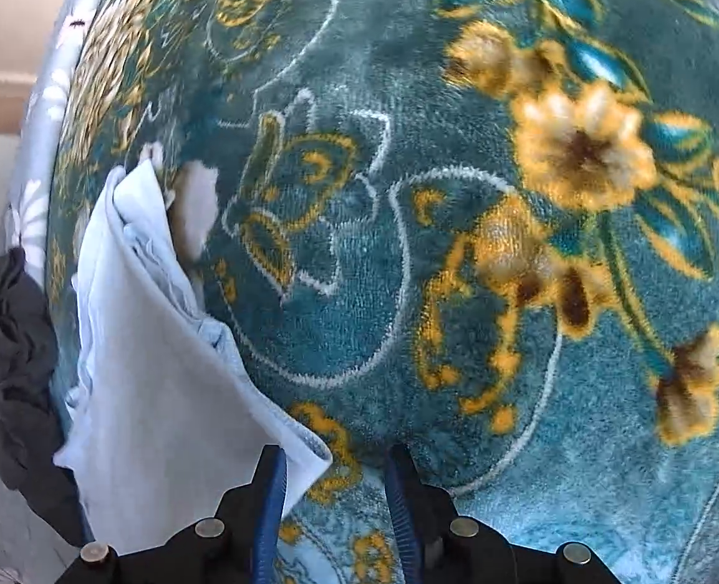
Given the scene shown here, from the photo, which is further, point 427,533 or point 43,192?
point 43,192

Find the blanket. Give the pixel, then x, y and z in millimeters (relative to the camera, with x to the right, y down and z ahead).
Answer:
(459, 304), at (28, 3, 104)

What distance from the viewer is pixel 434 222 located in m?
0.109

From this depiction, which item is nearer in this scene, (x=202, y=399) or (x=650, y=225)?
(x=650, y=225)

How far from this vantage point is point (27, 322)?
39.4cm

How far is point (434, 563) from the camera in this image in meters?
0.064

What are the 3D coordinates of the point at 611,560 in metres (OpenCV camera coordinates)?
(0.076, 0.072, 0.072)

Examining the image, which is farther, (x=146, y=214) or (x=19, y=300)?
(x=19, y=300)

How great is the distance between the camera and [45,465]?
0.357m

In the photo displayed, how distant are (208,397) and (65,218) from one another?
412 mm

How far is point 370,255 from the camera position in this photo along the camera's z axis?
0.120 meters

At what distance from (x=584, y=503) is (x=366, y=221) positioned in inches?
4.19

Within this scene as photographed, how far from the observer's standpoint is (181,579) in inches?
1.99

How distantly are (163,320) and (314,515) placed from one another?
0.373 ft

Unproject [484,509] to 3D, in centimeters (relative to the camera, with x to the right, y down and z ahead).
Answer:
(3.8, 6.2, 9.5)

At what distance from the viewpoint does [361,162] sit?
0.402ft

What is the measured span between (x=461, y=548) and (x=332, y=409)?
2.81 inches

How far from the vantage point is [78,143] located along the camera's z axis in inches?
14.64
